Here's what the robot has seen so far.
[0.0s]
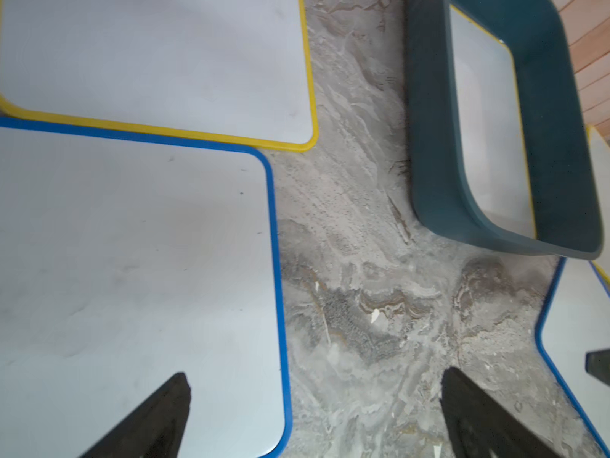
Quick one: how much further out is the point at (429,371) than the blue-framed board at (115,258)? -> Roughly 2.9 in farther from the camera.
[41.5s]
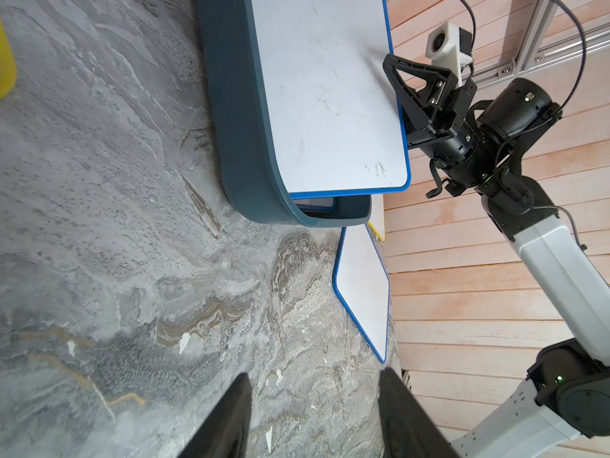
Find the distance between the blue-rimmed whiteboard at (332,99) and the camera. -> 9.5 in.
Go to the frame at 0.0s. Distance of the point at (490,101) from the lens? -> Estimated at 13.6 in.
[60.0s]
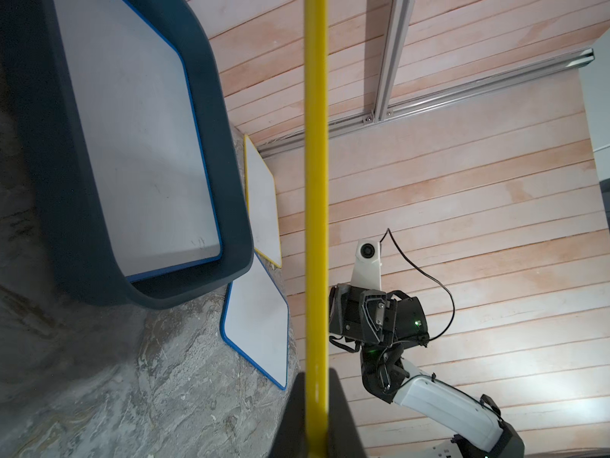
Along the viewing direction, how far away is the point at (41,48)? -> It's about 6.8 in away.
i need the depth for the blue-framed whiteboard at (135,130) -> Approximately 11.3 in.
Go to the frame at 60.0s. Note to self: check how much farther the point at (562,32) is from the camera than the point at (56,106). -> It's 16.3 in farther away.
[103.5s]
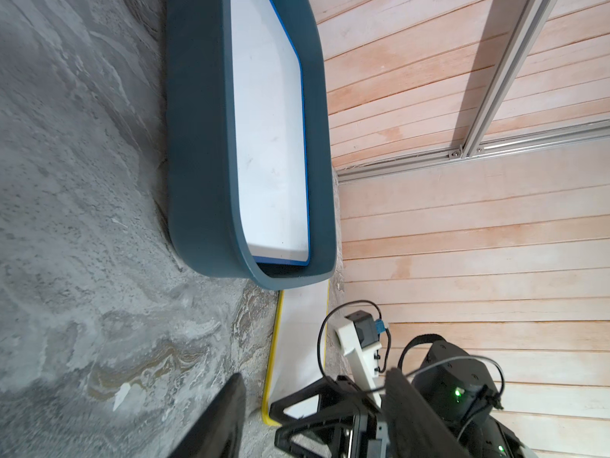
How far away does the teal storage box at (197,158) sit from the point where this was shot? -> The teal storage box at (197,158) sits about 6.6 in away.
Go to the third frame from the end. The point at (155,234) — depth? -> About 6.9 in from the camera.
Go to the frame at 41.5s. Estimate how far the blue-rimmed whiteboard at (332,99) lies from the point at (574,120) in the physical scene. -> roughly 27.8 in
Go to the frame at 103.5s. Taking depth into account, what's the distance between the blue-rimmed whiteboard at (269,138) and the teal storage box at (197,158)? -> I get 6.1 in.
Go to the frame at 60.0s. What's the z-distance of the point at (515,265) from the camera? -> The point at (515,265) sits about 28.4 in away.
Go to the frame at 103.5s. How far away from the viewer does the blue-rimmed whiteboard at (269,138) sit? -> Close to 12.2 in.
